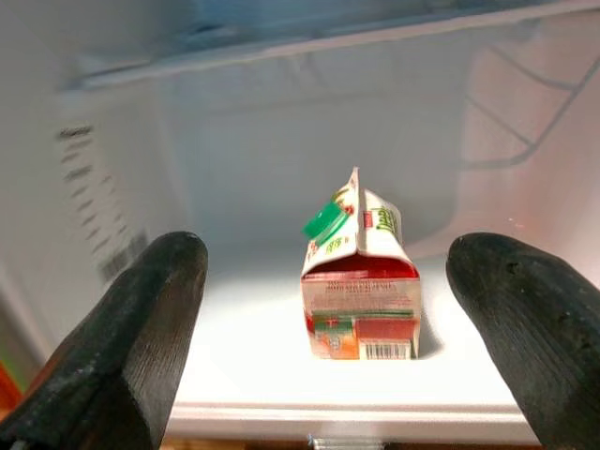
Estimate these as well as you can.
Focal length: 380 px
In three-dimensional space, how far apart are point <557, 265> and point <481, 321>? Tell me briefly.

Around 2.2 centimetres.

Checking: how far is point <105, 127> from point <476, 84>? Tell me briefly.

Around 29.9 centimetres.

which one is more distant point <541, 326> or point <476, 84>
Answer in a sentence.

Point <476, 84> is the more distant one.

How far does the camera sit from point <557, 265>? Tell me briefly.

Somewhere near 7.1 centimetres.

